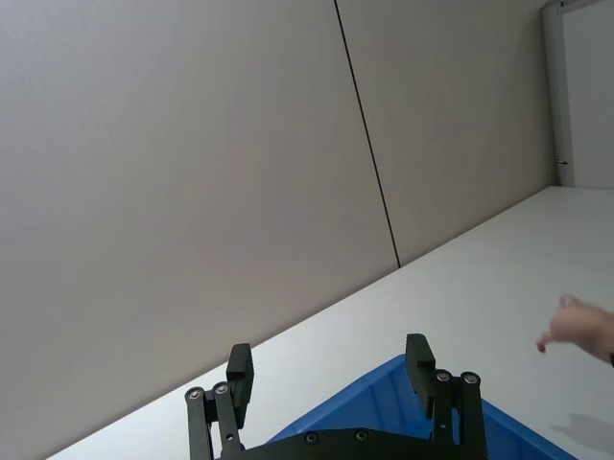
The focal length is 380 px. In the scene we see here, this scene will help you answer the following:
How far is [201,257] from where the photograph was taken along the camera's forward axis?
50.1 centimetres

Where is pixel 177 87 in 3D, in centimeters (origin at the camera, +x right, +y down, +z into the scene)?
(-16.1, -16.7, 46.0)

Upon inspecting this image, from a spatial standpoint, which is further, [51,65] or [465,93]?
[465,93]

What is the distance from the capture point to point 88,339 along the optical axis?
1.470ft

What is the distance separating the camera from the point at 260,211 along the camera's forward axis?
52.9cm

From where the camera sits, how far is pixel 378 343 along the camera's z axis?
48.3 cm

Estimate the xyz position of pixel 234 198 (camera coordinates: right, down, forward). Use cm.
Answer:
(-10.0, -3.4, 51.0)

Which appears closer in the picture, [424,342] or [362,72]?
[424,342]

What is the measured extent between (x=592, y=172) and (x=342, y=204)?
48.7 cm

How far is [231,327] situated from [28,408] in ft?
0.805

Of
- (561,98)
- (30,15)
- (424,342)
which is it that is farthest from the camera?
(561,98)

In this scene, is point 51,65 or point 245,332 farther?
point 245,332

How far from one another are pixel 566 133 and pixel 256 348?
2.235 ft

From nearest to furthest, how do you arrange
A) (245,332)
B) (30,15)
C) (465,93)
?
(30,15) → (245,332) → (465,93)

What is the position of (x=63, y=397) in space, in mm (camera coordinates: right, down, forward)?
(-290, 205, 444)

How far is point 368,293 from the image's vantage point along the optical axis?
601 mm

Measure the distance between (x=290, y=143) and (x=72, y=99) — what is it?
265 millimetres

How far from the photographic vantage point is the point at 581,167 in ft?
2.302

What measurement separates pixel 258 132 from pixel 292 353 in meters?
0.303

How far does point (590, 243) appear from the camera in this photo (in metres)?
0.549

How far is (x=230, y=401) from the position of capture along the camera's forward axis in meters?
0.148

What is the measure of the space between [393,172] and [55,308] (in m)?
0.502

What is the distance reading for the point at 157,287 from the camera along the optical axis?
0.479 metres
